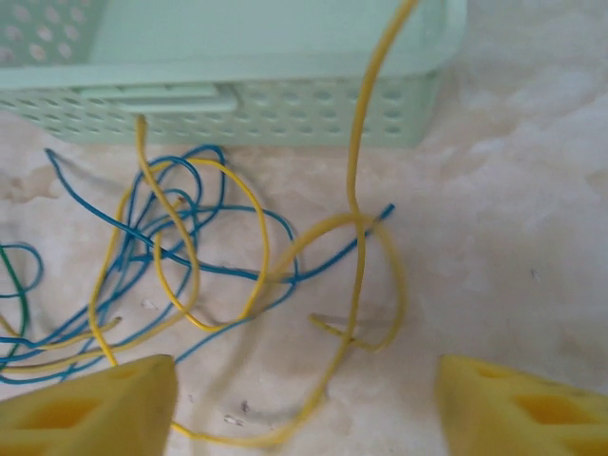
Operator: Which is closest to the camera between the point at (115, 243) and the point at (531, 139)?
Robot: point at (531, 139)
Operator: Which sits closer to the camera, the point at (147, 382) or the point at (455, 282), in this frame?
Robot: point at (147, 382)
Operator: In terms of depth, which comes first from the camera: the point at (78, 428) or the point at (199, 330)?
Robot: point at (78, 428)
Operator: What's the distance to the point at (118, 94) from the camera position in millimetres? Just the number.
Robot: 161
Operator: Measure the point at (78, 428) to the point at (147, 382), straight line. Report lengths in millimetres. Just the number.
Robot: 19
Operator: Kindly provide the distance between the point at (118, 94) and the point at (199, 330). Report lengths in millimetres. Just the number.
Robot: 121
